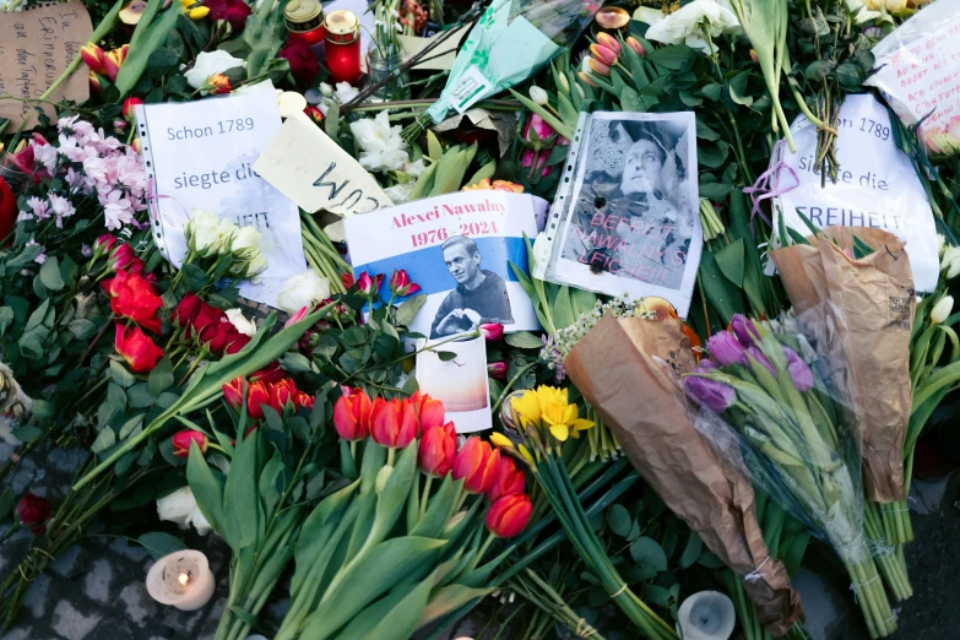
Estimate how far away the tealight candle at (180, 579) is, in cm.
118.0
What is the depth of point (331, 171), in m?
1.587
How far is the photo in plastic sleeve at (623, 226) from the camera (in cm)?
148.3
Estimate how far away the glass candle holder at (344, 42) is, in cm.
177.4
